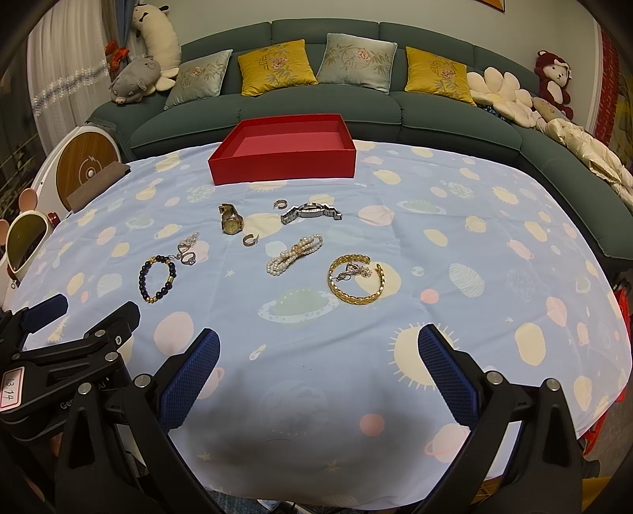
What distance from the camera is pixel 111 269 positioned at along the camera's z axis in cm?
25.7

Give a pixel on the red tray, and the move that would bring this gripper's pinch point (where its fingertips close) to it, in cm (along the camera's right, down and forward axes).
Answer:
(285, 155), offset (-5.0, -19.1, 22.1)

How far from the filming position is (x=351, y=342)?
19.7 cm

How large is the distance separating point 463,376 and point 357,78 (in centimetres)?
142.2

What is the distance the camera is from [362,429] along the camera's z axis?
14.5cm

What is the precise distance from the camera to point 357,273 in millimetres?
249

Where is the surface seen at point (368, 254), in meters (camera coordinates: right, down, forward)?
(0.057, -0.002, 0.266)

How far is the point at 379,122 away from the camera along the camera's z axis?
0.890 m

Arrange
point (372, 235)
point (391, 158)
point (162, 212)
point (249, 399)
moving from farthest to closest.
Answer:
1. point (391, 158)
2. point (162, 212)
3. point (372, 235)
4. point (249, 399)

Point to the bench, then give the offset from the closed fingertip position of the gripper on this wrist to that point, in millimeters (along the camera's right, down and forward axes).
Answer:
(455, 122), offset (615, -635, 708)

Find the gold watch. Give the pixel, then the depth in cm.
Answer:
(230, 221), 29.1 cm

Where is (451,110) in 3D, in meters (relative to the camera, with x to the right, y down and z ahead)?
(0.627, -0.681, 0.857)

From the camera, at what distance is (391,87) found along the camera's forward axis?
3.636 feet

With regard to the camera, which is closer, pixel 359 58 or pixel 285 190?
pixel 285 190

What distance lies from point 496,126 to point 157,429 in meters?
1.389

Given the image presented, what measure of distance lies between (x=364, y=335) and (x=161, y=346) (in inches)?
7.60

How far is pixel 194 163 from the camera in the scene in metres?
0.465

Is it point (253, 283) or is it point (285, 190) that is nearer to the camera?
point (253, 283)

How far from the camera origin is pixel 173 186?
1.308 ft

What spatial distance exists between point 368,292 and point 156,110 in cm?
166.2
